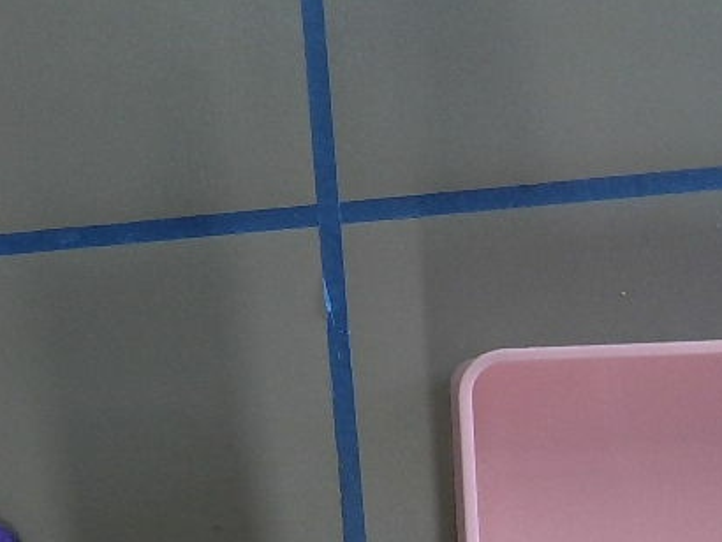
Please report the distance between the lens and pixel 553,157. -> It's roughly 37.3 cm from the lens.
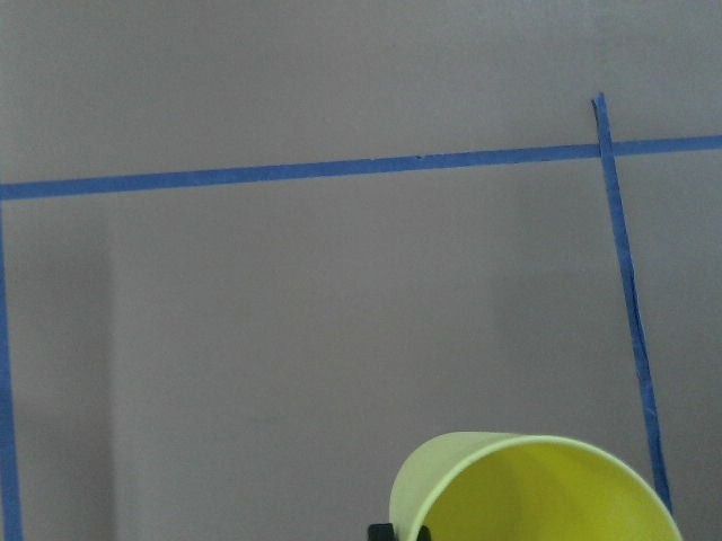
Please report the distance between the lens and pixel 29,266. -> It's roughly 31.3 cm from the lens.
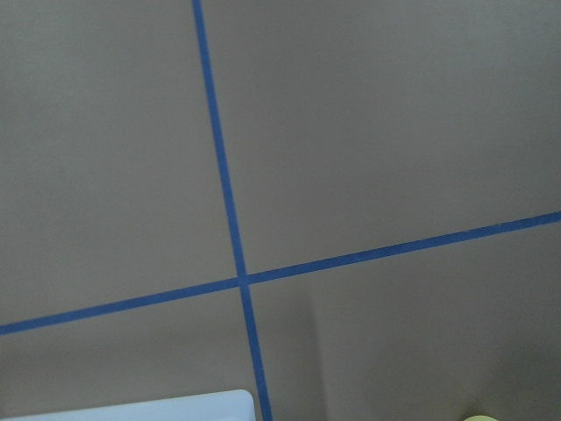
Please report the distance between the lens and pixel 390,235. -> It's roughly 41.9 cm from the lens.
